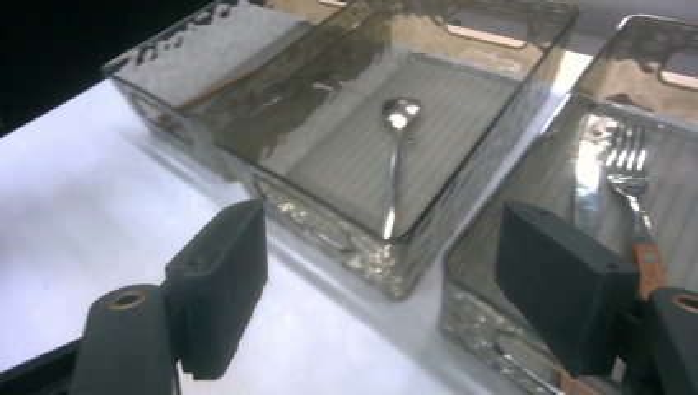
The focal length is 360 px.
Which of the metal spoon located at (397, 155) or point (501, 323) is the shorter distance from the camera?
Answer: Point (501, 323).
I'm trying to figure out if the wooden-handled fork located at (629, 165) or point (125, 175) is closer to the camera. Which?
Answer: The wooden-handled fork located at (629, 165) is in front.
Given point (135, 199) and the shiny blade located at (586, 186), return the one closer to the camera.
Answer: Pretty sure it's the shiny blade located at (586, 186).
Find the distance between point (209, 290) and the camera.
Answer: 6 centimetres.
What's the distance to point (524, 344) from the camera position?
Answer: Roughly 15 centimetres from the viewpoint.
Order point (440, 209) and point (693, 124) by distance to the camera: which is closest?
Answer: Point (440, 209) is closer to the camera.
